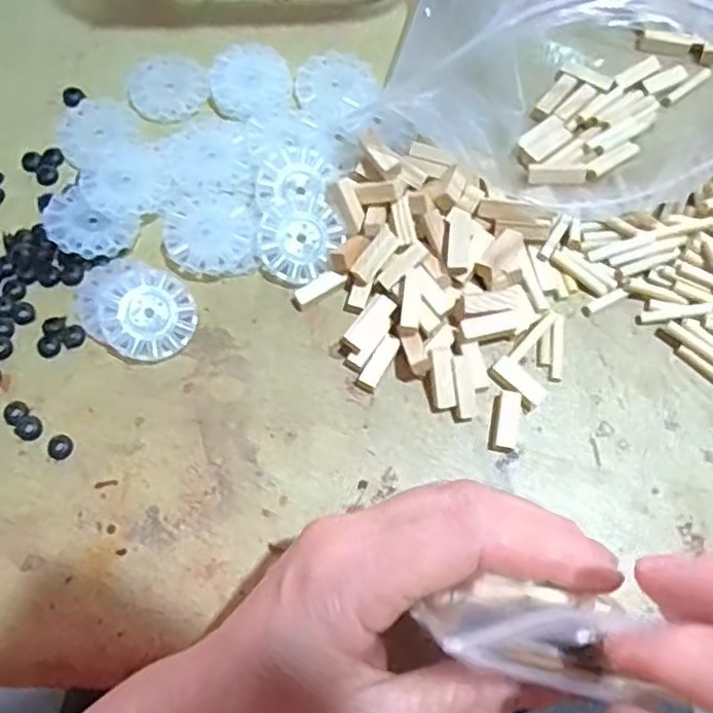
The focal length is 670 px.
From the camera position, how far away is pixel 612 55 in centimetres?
34.8

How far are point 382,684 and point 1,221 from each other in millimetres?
265

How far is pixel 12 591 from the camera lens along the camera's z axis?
0.840 feet

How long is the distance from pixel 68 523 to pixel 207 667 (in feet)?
0.335

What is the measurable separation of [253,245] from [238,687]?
0.184 metres

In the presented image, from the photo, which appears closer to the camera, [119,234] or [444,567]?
[444,567]

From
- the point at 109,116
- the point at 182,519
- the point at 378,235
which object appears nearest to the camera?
the point at 182,519

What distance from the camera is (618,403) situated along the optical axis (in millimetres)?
291

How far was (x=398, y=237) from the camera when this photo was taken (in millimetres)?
297

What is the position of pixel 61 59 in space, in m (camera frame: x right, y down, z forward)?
(-0.153, -0.155, 0.347)

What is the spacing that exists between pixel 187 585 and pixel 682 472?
8.22 inches

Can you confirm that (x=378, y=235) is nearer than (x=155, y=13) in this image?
Yes

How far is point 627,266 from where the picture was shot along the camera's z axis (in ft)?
1.000

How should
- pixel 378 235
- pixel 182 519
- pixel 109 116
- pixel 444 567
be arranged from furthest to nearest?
pixel 109 116, pixel 378 235, pixel 182 519, pixel 444 567

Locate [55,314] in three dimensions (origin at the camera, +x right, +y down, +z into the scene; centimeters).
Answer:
(-13.4, -1.9, 29.9)

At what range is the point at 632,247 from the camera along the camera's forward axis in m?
0.305

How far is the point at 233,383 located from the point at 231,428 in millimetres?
20

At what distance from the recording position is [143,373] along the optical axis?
29.0 centimetres

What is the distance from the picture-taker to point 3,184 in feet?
1.060

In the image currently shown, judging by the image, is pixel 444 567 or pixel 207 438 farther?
pixel 207 438

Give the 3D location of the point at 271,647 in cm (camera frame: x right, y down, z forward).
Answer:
(-2.4, 8.2, 18.7)

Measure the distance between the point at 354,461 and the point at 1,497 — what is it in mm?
144

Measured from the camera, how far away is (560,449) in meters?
0.283
